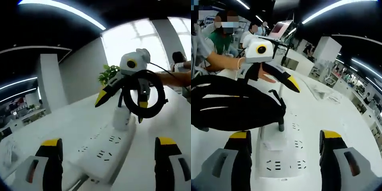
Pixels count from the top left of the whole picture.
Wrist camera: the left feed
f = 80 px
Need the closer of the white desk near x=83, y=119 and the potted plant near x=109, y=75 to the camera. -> The white desk.
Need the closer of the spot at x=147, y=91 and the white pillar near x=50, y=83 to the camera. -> The spot at x=147, y=91.
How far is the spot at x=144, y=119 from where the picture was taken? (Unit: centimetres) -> Approximately 23.2 cm.
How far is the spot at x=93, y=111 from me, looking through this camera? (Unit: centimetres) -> Approximately 49.8 cm.
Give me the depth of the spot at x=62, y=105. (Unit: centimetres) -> Approximately 272.9 cm.
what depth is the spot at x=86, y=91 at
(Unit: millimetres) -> Approximately 3098 mm.
